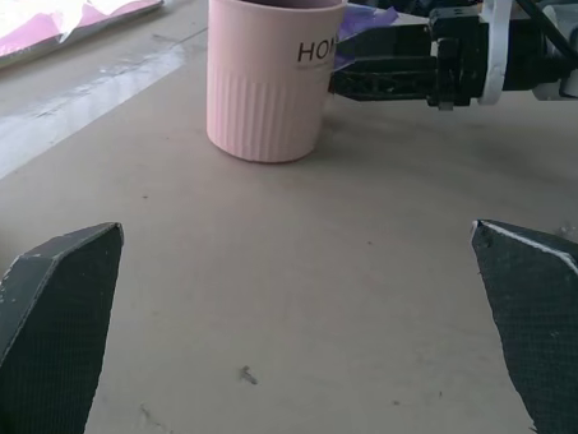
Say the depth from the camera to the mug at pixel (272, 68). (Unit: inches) Approx. 11.1 inches
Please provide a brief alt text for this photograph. Pink ribbed cup on a tabletop between gripper fingers
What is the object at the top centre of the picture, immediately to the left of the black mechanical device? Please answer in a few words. A pink ribbed cup
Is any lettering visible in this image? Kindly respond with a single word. Yes
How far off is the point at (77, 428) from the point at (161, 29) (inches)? Approx. 19.2 inches
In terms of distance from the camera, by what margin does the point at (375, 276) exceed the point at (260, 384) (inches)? Approx. 2.3 inches
